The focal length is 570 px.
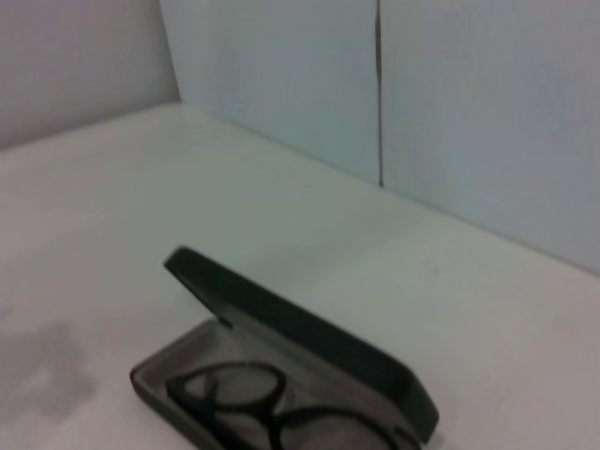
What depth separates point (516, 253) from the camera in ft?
1.41

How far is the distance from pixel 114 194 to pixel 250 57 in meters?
0.20

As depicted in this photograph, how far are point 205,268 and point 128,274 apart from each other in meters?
0.15

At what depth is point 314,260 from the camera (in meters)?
0.44

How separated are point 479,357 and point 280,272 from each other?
156 mm

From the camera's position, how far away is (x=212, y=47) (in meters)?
0.66

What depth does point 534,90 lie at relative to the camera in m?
0.37

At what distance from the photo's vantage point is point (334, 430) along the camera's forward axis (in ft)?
0.97

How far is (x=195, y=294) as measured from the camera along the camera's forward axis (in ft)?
1.10

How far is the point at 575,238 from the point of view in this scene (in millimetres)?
394

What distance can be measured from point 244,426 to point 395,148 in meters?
0.28

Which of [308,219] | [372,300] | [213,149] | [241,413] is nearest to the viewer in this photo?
[241,413]

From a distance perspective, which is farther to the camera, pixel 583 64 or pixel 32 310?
pixel 32 310

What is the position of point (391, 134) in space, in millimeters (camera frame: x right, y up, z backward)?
(73, 79, -485)

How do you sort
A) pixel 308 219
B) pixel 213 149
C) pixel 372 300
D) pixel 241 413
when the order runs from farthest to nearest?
1. pixel 213 149
2. pixel 308 219
3. pixel 372 300
4. pixel 241 413

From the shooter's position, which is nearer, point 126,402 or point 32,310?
point 126,402

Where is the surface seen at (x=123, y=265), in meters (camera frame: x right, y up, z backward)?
(-0.143, -0.030, -0.446)

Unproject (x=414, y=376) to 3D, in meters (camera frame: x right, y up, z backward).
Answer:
(0.046, -0.063, -0.240)

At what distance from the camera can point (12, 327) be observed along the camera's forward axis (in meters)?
0.39

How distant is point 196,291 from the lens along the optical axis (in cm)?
32.2

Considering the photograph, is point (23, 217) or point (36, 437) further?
point (23, 217)

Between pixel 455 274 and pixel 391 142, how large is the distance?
0.14 metres

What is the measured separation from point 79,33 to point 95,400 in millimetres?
526
